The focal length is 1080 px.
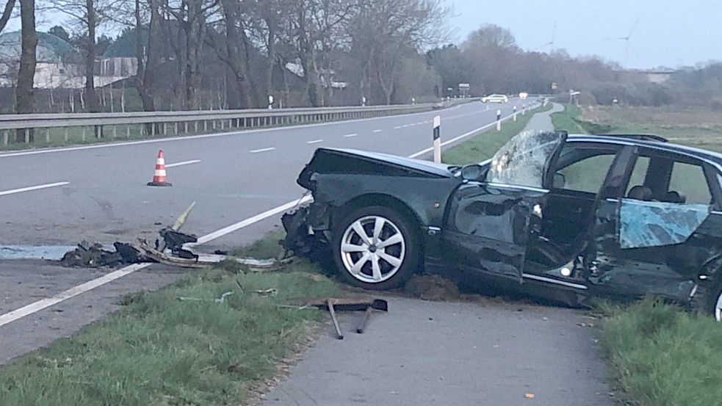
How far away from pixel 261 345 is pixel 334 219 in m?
2.31

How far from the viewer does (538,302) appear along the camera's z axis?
26.6 feet

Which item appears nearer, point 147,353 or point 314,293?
point 147,353

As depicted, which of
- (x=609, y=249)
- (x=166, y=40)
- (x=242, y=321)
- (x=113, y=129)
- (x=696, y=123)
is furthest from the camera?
(x=166, y=40)

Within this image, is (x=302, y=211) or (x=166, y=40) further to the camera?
(x=166, y=40)

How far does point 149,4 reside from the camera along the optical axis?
41.3 meters

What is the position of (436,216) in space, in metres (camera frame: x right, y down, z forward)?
(0.56, 0.10, 7.98)

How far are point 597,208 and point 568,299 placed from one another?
70 centimetres

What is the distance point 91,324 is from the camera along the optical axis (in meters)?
6.51

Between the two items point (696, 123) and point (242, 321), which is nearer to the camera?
point (242, 321)

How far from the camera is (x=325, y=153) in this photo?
334 inches

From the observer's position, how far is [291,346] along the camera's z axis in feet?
20.6

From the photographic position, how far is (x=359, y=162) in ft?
27.4

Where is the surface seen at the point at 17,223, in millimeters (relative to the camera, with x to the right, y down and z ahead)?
(-3581, 215, 11273)

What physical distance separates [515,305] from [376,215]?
48.5 inches

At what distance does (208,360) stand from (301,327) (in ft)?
3.97

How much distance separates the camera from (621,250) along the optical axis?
7.59 metres

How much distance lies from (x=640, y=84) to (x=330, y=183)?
48.3 metres

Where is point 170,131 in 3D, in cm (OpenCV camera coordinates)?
(-593, -224, 3356)

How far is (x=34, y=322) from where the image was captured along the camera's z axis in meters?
6.63

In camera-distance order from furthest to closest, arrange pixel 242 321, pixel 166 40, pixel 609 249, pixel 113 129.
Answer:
pixel 166 40 → pixel 113 129 → pixel 609 249 → pixel 242 321

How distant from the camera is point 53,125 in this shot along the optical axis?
84.1 ft

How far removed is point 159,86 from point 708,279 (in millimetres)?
66353
